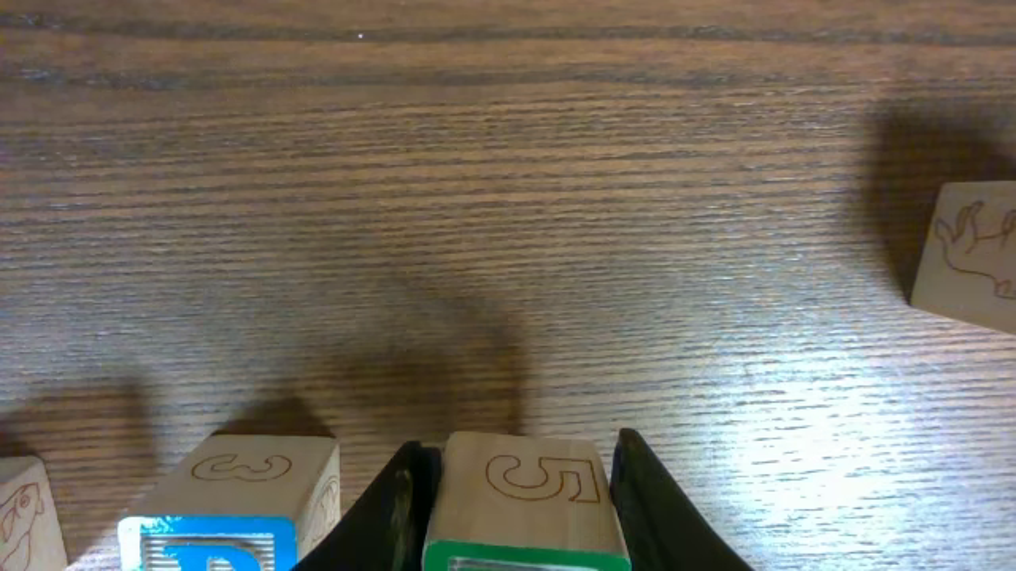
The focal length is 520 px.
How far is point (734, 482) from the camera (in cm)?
12.7
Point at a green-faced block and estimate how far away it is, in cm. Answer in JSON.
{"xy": [516, 500], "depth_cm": 8.4}
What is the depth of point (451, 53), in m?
0.106
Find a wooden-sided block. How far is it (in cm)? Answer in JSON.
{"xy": [969, 240], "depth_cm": 10.7}
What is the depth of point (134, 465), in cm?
11.8
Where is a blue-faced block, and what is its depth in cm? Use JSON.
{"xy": [237, 486], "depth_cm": 9.8}
